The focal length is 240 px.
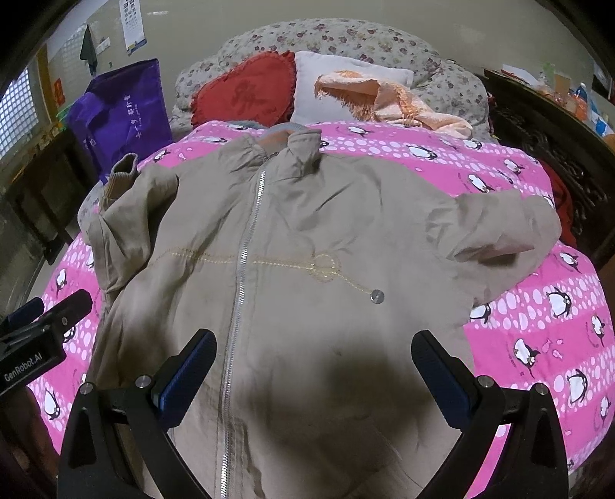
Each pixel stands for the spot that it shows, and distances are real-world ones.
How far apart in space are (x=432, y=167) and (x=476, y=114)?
71.5 cm

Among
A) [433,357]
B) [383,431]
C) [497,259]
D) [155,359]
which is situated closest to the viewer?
[433,357]

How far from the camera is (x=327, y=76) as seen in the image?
53.5cm

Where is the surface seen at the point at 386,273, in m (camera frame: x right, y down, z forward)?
(0.078, 0.011, 0.238)

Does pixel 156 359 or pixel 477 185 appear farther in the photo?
pixel 477 185

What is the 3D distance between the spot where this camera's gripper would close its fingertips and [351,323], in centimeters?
9.8

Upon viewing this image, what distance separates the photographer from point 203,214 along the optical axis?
25.6 cm

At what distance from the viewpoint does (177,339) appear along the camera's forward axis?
0.208 metres

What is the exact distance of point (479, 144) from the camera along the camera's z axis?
41.2cm

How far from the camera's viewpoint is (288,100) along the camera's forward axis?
657mm

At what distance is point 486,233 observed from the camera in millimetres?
205

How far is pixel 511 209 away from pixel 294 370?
11.57 inches

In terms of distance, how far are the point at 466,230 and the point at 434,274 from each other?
0.084 m

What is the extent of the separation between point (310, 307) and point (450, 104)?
930 millimetres

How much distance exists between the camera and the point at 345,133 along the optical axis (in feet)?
1.331

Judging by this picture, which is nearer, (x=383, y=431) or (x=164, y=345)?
(x=383, y=431)

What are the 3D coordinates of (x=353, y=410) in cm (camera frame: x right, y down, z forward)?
(3.6, 12.7, 17.3)

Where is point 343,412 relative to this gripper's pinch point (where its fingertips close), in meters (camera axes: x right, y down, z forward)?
(0.026, 0.092, 0.043)

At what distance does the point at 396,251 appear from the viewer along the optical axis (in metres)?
0.234

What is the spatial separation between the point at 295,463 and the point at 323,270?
0.188 metres

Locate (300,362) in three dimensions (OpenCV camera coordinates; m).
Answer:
(-0.010, 0.089, 0.200)

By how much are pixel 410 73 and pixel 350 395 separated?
91.9cm

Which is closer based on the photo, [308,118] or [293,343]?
[293,343]

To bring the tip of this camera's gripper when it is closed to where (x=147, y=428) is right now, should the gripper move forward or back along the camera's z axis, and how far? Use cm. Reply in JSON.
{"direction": "back", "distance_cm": 8.7}

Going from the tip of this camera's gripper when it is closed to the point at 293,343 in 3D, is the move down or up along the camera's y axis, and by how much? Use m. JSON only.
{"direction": "down", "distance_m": 0.038}

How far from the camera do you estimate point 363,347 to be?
0.205m

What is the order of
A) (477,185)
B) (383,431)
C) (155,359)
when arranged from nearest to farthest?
(383,431)
(155,359)
(477,185)
